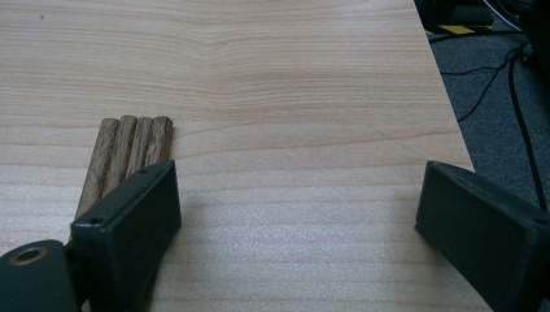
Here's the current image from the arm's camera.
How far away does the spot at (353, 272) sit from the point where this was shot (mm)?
93 mm.
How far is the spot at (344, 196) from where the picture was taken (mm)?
106 mm.
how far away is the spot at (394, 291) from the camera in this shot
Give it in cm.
9.1 cm.
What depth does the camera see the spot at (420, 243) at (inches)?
3.8 in.
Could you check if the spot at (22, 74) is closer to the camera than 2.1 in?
No.
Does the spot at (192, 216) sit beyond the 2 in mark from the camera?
Yes.
